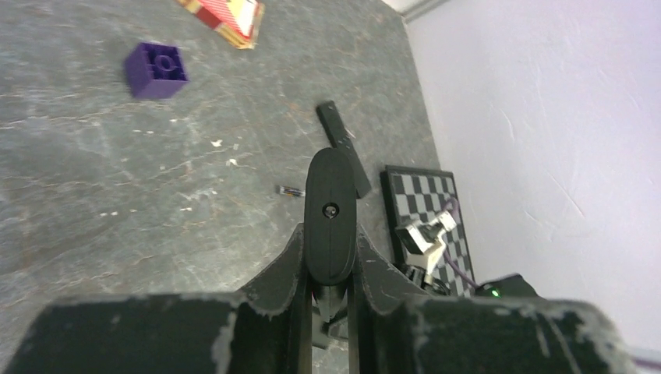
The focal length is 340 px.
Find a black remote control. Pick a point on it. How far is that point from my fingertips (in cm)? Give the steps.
Where the fingertips would meet: at (331, 230), depth: about 14.9 cm
Black remote control: at (326, 111), depth: about 48.4 cm
Forward = object depth - fingertip depth = 48.4 - 14.9 = 33.5 cm
Right of the fingertips: about -1.1 cm
Down from the fingertips: about -12.9 cm
Straight-line distance = sqrt(forward^2 + right^2 + down^2) = sqrt(33.5^2 + (-1.1)^2 + (-12.9)^2) = 35.9 cm
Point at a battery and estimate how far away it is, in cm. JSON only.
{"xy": [283, 190], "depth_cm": 39.4}
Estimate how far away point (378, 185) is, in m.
0.572
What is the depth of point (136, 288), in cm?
25.9
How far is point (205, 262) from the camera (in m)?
0.307
